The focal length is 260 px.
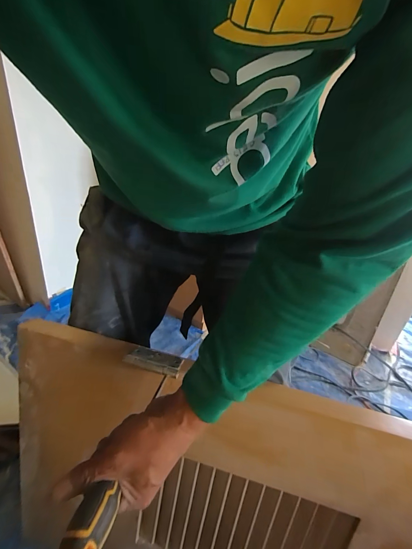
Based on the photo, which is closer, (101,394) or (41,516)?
(101,394)

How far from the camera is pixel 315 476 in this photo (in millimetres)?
412

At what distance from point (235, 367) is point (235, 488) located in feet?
1.199

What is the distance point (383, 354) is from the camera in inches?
55.95

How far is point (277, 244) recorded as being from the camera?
0.850ft

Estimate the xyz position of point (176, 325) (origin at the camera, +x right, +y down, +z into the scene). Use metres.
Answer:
(-0.162, 0.275, 1.413)

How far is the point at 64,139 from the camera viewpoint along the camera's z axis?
42.85 inches

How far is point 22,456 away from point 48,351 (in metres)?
0.282

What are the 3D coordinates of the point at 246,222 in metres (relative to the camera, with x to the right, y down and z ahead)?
(0.063, -0.081, 0.406)

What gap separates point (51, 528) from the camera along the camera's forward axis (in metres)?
0.595

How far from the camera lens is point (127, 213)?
453 mm

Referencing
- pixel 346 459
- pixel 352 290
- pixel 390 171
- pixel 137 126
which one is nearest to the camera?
pixel 390 171

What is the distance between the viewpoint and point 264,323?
0.814 ft

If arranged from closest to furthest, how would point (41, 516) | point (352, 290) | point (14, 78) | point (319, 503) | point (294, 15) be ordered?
1. point (294, 15)
2. point (352, 290)
3. point (319, 503)
4. point (41, 516)
5. point (14, 78)

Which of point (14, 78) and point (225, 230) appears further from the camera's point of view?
point (14, 78)

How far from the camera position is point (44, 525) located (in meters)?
0.597

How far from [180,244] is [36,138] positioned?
3.166 feet

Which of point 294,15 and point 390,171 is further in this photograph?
point 390,171

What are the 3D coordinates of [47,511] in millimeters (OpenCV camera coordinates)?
(-353, 530, 583)

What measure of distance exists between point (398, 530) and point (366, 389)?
0.938 meters

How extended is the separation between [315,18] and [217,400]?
0.286 meters

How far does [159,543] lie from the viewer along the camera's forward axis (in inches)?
21.39

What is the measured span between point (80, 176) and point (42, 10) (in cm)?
118.7
